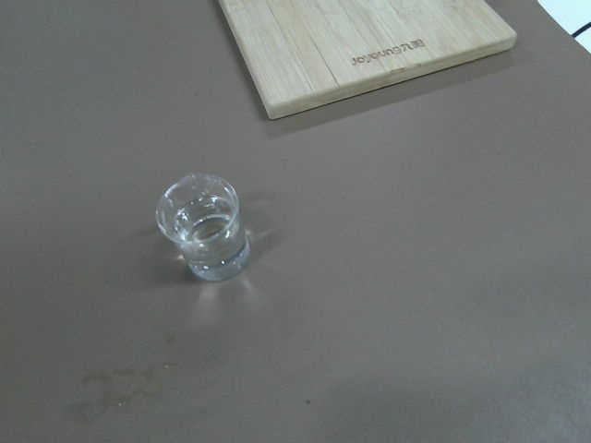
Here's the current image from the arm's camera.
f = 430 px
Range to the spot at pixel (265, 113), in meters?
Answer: 0.379
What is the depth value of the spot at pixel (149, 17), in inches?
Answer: 18.1
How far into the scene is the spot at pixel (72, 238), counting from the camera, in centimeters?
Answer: 32.4
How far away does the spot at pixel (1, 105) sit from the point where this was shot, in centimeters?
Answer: 40.3
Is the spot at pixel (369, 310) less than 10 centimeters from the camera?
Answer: no
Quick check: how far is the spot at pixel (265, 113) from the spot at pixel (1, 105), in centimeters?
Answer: 25.3
